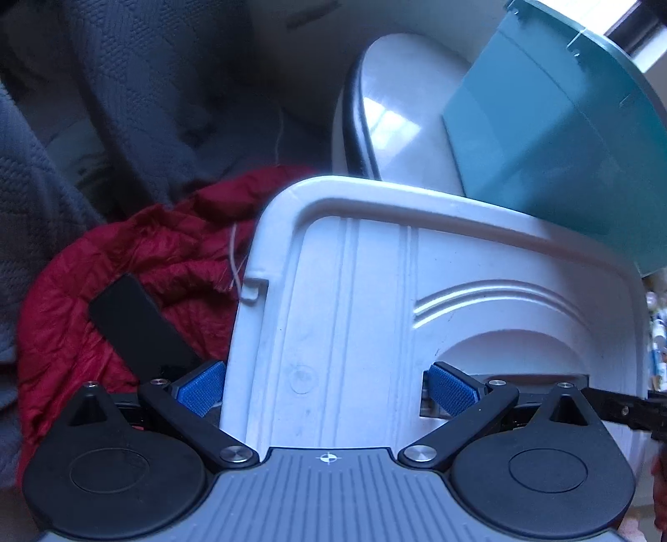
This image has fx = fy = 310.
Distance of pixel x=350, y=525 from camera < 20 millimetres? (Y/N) N
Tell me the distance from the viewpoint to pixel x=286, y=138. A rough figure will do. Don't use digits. six hundred fifty-seven millimetres
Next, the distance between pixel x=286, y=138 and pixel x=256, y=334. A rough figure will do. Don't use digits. six hundred forty-five millimetres
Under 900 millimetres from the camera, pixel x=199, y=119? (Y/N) Y
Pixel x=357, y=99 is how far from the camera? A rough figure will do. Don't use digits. two hundred thirty-eight millimetres
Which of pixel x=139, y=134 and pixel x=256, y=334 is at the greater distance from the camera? pixel x=139, y=134
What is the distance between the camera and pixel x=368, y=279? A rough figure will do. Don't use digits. one hundred forty-four millimetres
